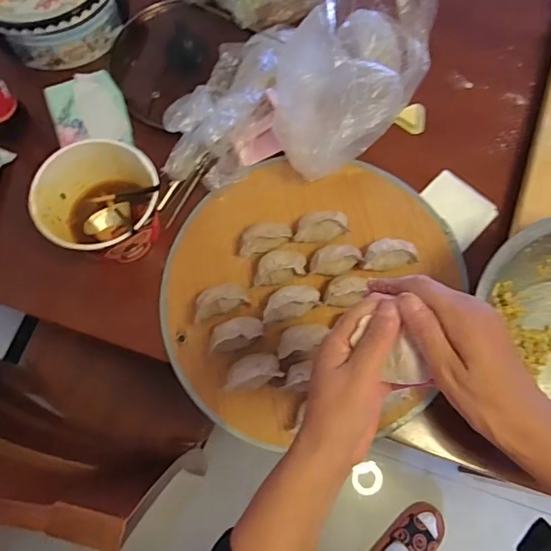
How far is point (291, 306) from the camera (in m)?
0.603
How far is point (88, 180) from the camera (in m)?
0.581
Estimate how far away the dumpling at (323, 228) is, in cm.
64.1
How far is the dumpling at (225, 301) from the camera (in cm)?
62.4
